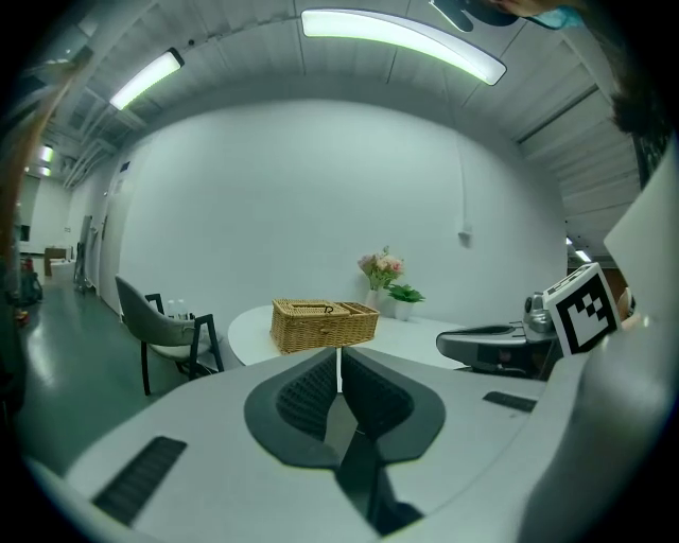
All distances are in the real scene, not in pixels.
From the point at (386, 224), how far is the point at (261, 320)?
about 80.7 centimetres
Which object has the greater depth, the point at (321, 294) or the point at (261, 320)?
the point at (321, 294)
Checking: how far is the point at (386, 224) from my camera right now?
about 90.6 centimetres
